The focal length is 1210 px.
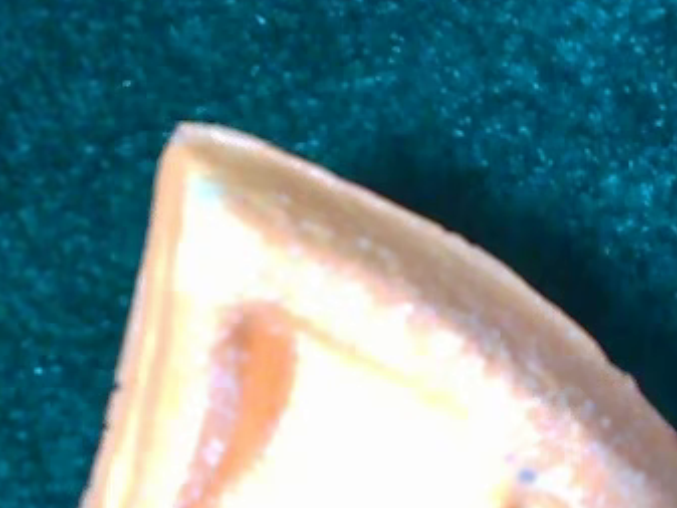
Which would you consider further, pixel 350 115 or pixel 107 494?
pixel 350 115

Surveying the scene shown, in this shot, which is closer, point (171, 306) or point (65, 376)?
point (171, 306)

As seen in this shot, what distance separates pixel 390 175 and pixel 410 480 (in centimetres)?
6.8

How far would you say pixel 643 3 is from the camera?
0.522 feet

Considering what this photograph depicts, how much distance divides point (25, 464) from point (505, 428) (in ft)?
0.252

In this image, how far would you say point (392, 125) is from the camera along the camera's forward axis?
0.509 ft

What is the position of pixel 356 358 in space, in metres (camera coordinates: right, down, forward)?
(0.001, 0.008, 0.091)

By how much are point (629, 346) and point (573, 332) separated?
5.4 centimetres

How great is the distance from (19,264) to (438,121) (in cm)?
5.5

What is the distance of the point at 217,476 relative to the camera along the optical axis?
9.2 cm

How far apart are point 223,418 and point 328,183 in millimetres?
23

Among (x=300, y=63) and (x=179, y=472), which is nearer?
(x=179, y=472)

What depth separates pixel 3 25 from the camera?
0.151 m

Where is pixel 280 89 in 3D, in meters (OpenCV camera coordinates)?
(-0.007, -0.021, 0.154)

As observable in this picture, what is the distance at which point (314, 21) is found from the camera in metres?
0.155

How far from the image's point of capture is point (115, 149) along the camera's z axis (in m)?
0.151

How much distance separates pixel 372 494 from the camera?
0.304 ft

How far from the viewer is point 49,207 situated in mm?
150

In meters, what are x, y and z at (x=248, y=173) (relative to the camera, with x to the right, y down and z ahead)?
(-0.007, -0.006, 0.094)

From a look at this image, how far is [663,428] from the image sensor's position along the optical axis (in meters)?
0.104

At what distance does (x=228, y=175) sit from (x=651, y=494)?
4.1 centimetres
